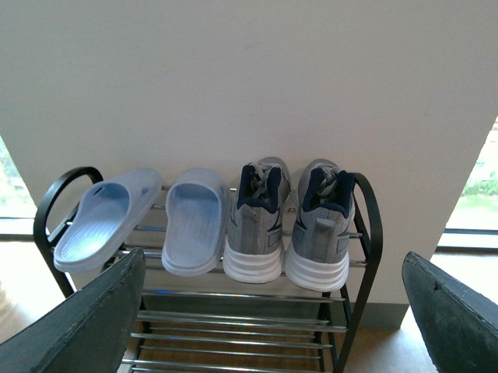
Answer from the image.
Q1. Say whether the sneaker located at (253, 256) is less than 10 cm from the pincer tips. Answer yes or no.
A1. no

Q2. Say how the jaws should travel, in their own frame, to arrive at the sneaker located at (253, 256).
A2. left 0.4 cm; down 20.5 cm; forward 22.7 cm

